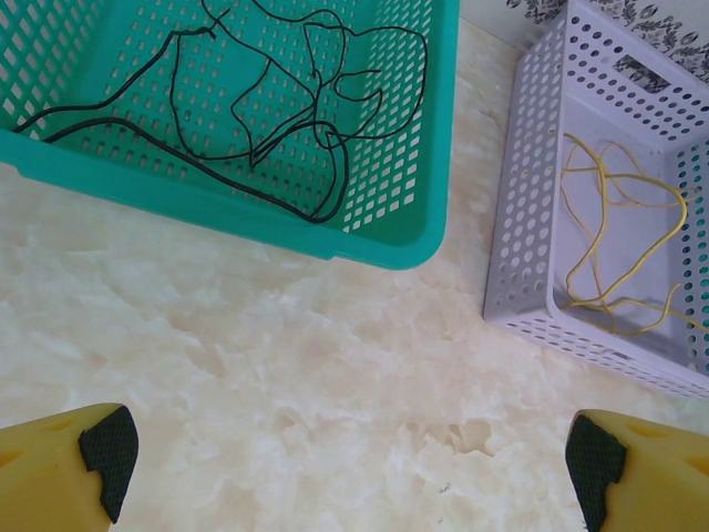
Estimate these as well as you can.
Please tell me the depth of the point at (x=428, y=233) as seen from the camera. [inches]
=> 10
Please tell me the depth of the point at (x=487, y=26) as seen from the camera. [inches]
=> 19
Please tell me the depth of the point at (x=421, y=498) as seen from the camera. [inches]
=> 12
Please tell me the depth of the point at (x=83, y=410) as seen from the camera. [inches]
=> 3
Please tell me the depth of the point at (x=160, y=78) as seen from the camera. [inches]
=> 12
